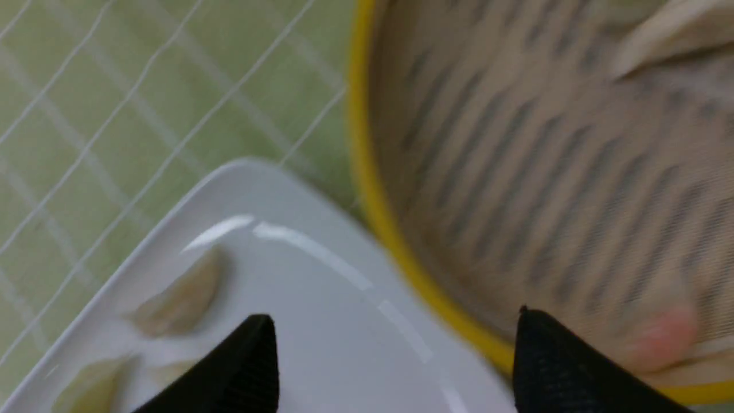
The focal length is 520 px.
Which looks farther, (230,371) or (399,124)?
(399,124)

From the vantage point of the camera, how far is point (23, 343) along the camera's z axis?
0.950 ft

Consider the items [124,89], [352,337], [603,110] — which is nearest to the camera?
[603,110]

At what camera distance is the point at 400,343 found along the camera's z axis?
0.842 feet

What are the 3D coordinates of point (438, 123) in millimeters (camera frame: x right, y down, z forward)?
(27, -41, 231)

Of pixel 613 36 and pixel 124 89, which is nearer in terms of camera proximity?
pixel 613 36

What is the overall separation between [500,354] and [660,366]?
0.207 feet

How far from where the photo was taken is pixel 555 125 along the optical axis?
0.230 m

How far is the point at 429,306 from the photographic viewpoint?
7.65 inches

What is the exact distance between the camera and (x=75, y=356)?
0.891 feet

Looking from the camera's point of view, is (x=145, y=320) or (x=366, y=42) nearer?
(x=366, y=42)

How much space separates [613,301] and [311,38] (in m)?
0.197

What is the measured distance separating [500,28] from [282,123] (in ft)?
0.396

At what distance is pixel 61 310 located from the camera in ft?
0.945

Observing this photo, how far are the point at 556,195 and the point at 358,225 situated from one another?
92 millimetres

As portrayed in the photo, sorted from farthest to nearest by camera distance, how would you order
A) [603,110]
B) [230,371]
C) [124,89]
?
[124,89], [603,110], [230,371]

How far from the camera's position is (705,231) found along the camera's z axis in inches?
8.67

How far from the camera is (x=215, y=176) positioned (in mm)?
255

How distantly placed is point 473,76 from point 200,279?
0.531ft

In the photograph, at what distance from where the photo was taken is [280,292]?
0.268m

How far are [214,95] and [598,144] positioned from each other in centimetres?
19.8

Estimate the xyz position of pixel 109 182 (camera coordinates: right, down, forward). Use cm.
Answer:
(-14.9, -1.9, 29.1)

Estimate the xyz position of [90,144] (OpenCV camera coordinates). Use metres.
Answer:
(-0.162, -0.040, 0.295)
